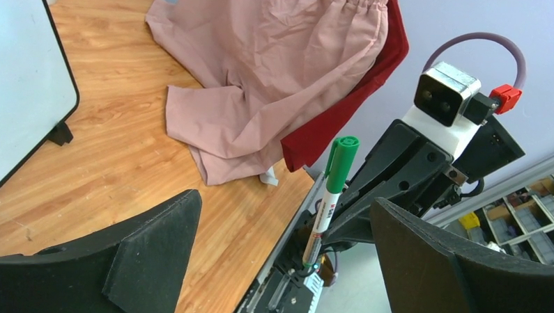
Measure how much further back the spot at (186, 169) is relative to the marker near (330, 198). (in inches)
13.6 inches
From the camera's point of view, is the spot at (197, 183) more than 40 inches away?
nope
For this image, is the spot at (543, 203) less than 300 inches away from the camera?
yep
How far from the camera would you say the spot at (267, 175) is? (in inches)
25.5 inches
